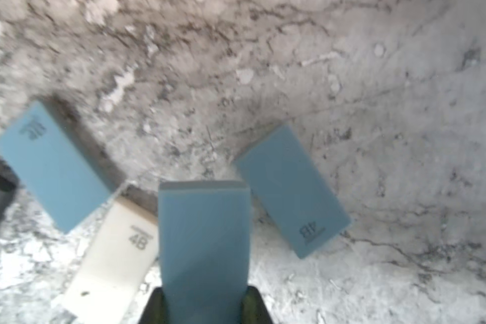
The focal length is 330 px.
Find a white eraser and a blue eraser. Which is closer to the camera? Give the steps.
White eraser: at (123, 250), depth ≈ 13.1 cm
Blue eraser: at (206, 287), depth ≈ 8.5 cm
Depths: 8.5 < 13.1
Closer: blue eraser
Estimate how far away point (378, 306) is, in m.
0.140
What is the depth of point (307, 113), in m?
0.138
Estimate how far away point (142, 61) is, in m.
0.138
